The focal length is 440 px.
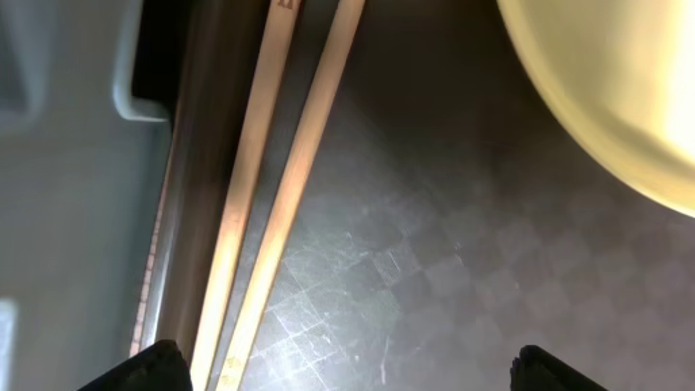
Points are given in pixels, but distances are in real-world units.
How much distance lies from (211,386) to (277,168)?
8.3cm

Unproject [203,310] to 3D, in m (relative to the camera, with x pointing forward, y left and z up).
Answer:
(0.146, 0.048, -0.039)

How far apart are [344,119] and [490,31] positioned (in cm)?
4.9

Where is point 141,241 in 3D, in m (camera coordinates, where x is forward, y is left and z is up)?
(0.132, 0.062, -0.014)

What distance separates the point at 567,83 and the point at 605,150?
2.3cm

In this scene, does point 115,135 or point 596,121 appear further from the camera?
point 596,121

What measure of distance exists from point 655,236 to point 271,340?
5.27 inches

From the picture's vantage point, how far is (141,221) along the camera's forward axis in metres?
0.13

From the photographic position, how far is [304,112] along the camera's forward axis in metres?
0.13

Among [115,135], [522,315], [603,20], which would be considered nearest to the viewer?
[115,135]

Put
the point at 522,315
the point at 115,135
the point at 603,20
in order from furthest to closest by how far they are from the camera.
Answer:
the point at 522,315 → the point at 603,20 → the point at 115,135

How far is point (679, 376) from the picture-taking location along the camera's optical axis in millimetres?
156

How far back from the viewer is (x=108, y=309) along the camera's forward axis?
0.13m

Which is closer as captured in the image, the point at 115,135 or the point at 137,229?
the point at 115,135

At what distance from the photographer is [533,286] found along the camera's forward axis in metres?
0.15

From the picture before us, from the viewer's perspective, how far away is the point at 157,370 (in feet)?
0.28

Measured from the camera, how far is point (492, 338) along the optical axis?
152 mm

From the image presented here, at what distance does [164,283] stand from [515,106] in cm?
12.2

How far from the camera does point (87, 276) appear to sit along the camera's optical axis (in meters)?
0.11

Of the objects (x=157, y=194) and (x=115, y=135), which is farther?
(x=157, y=194)

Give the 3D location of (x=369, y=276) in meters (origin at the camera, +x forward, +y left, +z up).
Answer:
(0.146, -0.007, -0.027)

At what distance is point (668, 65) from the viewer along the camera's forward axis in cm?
13.0

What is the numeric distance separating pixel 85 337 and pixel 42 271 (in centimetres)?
3.2
